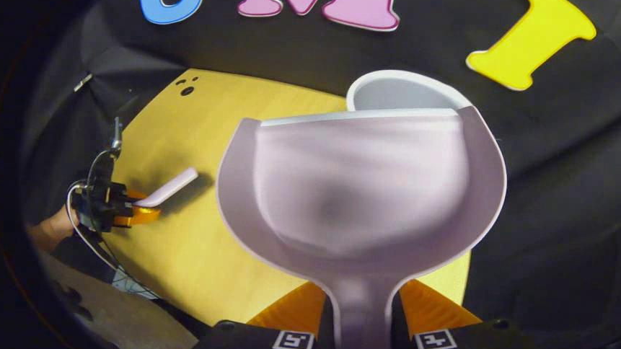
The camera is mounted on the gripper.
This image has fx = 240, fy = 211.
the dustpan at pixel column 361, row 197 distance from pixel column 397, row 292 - 83 millimeters.
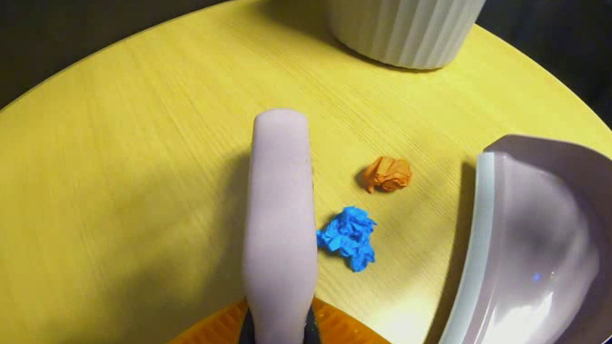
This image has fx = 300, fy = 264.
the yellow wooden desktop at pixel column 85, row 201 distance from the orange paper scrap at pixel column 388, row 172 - 240 millimeters.
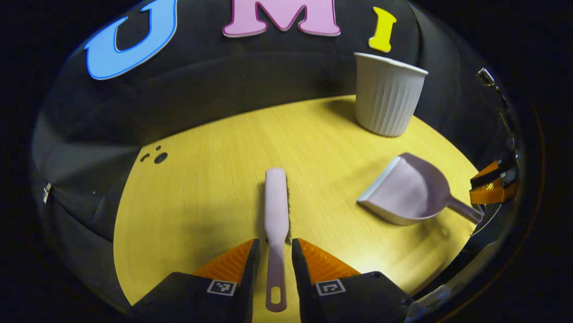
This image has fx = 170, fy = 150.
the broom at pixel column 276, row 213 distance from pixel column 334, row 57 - 500 millimeters.
